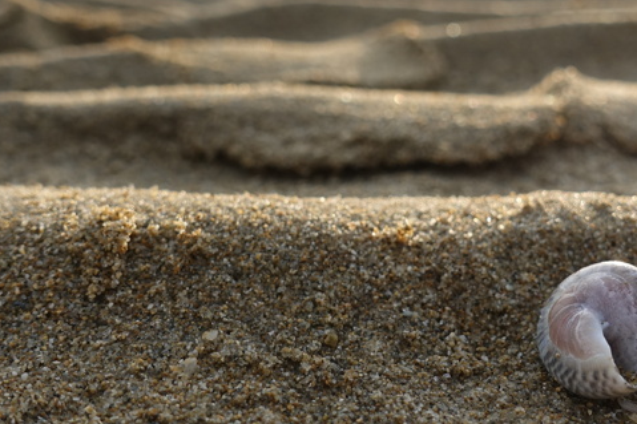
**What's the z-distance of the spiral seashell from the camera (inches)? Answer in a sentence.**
The z-distance from the camera to the spiral seashell is 4.6 inches.

